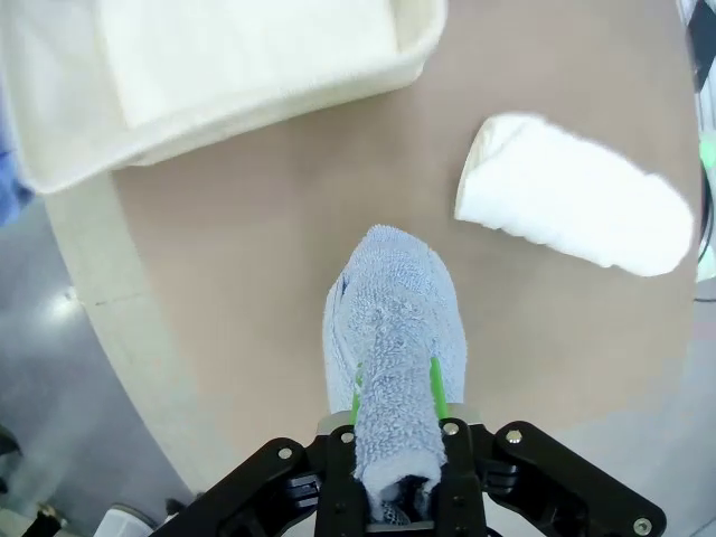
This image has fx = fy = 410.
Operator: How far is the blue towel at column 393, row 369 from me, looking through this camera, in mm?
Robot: I'd estimate 123 millimeters.
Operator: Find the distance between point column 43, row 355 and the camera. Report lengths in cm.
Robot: Approximately 157.8 centimeters.
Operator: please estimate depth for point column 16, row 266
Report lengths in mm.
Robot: 1394 millimeters, roughly.
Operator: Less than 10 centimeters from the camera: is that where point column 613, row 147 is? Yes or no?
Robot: no
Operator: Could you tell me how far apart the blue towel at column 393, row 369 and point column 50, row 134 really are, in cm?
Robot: They're about 29.3 centimeters apart.
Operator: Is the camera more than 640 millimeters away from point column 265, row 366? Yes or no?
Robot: no
